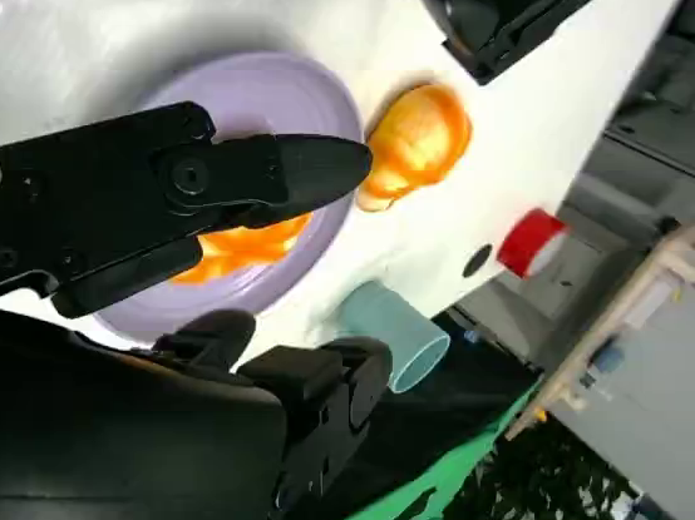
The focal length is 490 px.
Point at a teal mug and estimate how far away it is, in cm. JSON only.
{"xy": [394, 335], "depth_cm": 46.5}
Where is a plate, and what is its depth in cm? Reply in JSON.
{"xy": [270, 95], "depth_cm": 26.7}
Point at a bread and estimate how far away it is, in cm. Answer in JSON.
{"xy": [246, 244], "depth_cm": 30.1}
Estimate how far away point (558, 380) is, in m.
1.93
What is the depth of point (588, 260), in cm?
181.9
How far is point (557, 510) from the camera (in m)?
3.56
